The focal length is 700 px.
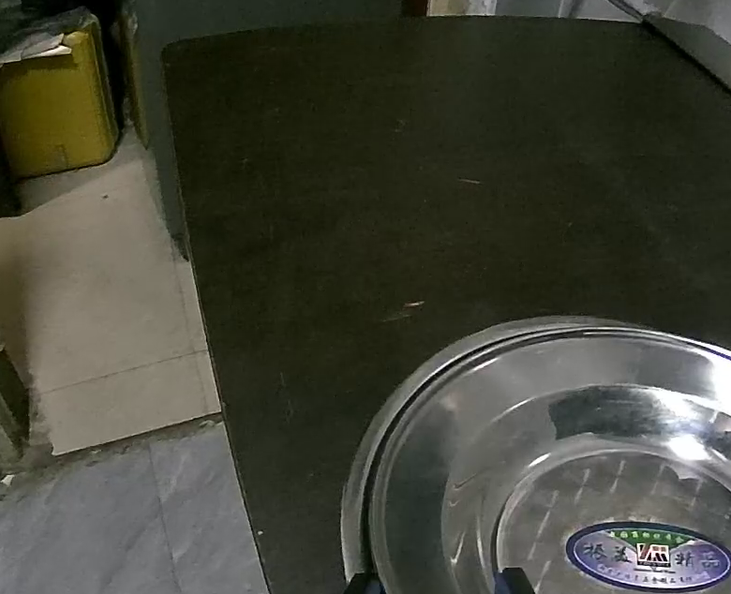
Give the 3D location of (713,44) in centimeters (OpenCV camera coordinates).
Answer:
(30.4, -24.2, 55.3)

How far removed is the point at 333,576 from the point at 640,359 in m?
0.12

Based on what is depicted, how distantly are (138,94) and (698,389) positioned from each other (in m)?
1.22

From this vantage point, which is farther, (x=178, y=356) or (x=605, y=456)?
(x=178, y=356)

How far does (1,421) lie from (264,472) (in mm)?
965

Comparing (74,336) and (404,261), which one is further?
(74,336)

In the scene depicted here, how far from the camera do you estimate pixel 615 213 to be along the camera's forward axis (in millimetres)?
334

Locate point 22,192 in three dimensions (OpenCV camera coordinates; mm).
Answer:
(-866, -291, 1616)

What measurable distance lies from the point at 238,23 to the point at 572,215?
96.9cm

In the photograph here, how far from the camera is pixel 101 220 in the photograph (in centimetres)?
152.5

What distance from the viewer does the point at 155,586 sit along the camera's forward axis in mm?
927

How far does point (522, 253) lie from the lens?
30.3 centimetres

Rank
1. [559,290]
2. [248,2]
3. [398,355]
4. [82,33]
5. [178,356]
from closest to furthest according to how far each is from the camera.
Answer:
[398,355]
[559,290]
[248,2]
[178,356]
[82,33]

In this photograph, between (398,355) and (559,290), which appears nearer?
(398,355)

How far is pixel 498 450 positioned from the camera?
0.19 meters

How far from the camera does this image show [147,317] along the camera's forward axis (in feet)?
4.31

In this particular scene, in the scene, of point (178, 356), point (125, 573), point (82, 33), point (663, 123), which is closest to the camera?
point (663, 123)

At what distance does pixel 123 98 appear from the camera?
68.05 inches

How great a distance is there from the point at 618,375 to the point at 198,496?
94.7cm

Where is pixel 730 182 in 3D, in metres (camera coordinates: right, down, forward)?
(0.213, -0.076, 0.374)

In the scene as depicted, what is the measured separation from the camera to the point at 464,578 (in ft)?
0.54

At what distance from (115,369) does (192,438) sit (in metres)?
0.22

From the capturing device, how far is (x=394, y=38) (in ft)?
1.56
